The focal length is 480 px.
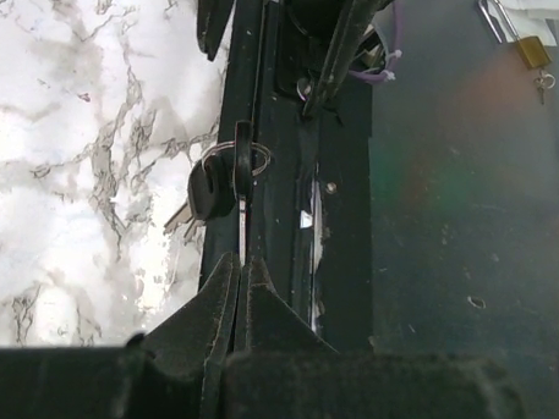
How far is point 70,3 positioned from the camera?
1.219 feet

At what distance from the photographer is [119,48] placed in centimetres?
38.2

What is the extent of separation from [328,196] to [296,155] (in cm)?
4.7

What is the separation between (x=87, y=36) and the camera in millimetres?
371

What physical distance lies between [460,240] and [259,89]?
10.31 inches

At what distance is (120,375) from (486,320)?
51.7 centimetres

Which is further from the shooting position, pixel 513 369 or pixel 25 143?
pixel 513 369

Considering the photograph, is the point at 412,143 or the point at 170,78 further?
the point at 412,143

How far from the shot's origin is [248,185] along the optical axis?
0.145 m

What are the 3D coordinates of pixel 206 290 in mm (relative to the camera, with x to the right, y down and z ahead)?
(-17, 19, 112)

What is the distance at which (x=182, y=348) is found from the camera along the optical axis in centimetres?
7.9

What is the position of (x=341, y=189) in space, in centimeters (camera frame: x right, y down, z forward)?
(5.8, -1.8, 44.8)

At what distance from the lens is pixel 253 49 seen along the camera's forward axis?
0.452 meters

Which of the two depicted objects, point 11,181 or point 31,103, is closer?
point 11,181

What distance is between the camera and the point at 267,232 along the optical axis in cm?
39.7

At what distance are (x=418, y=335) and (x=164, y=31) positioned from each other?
1.157 ft

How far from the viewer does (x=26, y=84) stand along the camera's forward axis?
33.4 cm
